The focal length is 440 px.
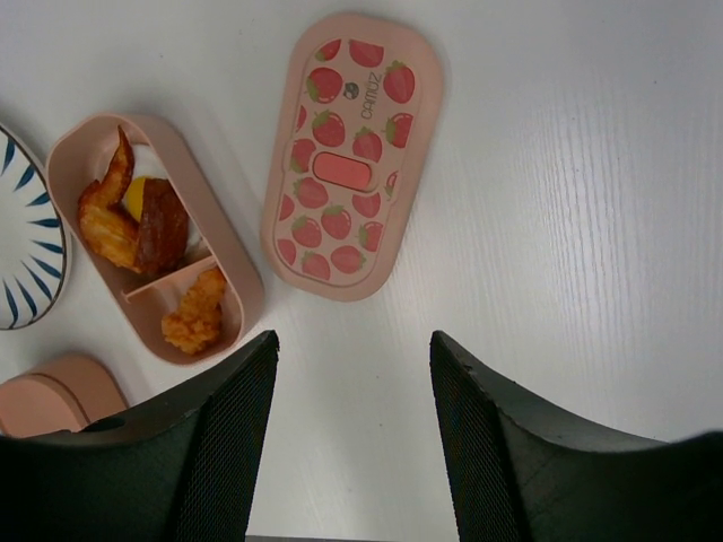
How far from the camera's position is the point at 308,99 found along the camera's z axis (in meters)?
0.29

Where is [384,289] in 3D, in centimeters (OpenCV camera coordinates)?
(1.7, 1.1, 32.9)

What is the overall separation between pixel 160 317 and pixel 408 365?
0.682ft

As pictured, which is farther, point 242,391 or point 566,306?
point 566,306

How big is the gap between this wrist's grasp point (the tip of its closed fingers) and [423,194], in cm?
17.5

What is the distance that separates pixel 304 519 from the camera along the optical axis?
42.4 cm

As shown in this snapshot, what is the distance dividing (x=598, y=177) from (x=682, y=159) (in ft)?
0.15

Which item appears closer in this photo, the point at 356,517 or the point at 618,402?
the point at 618,402

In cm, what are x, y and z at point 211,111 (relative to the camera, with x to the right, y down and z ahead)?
(-10.8, -11.8, 31.7)

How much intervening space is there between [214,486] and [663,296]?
0.30 m

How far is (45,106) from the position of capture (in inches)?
13.70

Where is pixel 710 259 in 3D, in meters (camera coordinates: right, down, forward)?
(0.217, -0.010, 0.273)

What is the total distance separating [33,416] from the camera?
0.39 meters

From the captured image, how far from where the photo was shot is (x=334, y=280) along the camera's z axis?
0.33m

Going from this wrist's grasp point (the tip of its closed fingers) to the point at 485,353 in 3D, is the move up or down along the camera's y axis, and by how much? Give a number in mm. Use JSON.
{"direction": "down", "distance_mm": 38}

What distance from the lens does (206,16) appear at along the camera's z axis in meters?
0.30

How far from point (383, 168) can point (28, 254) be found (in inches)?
13.06

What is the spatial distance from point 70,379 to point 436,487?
1.094 feet

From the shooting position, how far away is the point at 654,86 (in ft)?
0.82

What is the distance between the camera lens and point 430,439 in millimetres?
362

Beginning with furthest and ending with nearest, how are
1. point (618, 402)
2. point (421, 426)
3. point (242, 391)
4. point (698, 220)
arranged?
point (421, 426) > point (618, 402) > point (698, 220) > point (242, 391)

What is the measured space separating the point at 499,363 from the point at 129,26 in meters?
0.36

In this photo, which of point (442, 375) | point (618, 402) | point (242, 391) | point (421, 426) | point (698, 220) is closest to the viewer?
point (242, 391)

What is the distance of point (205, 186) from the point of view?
32.5 centimetres

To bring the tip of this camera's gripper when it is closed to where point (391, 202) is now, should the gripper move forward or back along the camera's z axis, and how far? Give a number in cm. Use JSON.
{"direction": "forward", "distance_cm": 15.1}

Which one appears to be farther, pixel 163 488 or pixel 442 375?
pixel 442 375

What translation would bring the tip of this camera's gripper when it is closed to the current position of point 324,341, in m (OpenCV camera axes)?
(-0.026, 0.033, 0.207)
